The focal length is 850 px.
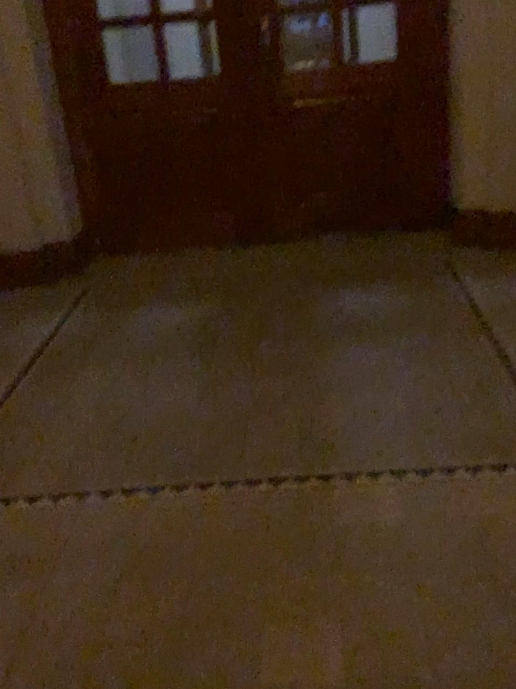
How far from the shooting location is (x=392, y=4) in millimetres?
4898

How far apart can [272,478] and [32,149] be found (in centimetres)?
300

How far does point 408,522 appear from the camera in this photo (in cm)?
248

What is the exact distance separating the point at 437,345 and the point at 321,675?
1973 millimetres

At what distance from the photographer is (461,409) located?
3091 millimetres

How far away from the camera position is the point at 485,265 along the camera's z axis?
464 centimetres

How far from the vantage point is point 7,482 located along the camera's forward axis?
2.93m

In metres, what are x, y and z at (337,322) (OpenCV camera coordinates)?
(0.38, -0.11, 4.07)

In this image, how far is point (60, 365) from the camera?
3.89m

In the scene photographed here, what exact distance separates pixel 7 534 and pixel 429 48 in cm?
371

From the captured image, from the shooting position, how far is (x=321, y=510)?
259 cm

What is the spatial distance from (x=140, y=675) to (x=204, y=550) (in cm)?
49

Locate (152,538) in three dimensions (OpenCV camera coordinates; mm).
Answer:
(-311, 572, 2534)

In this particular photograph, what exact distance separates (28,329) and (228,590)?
2.52 m

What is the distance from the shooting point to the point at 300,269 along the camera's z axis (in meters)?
4.92

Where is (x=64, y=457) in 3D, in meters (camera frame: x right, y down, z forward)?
(-0.69, 0.40, 3.05)

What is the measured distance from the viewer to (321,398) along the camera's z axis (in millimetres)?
3300

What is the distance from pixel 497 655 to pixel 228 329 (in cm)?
239
